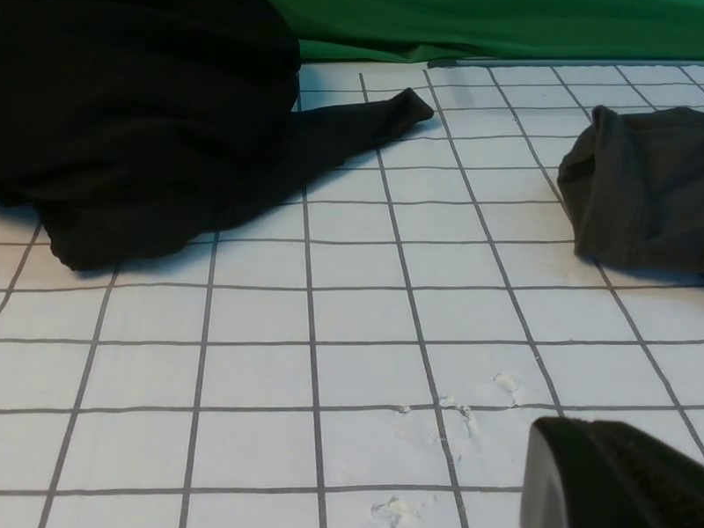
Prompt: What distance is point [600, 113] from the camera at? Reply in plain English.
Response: Its depth is about 17.4 inches.

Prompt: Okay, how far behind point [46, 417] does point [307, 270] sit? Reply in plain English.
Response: The gap is 3.5 inches.

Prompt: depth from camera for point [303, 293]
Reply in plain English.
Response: I'd estimate 14.9 inches.

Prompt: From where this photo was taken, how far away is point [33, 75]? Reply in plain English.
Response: Somewhere near 15.5 inches.

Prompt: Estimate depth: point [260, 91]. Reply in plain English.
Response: 18.1 inches, roughly.

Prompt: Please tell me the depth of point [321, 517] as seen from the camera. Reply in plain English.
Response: 10.9 inches from the camera.

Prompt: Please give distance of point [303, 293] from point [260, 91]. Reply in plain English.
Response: Approximately 5.6 inches.

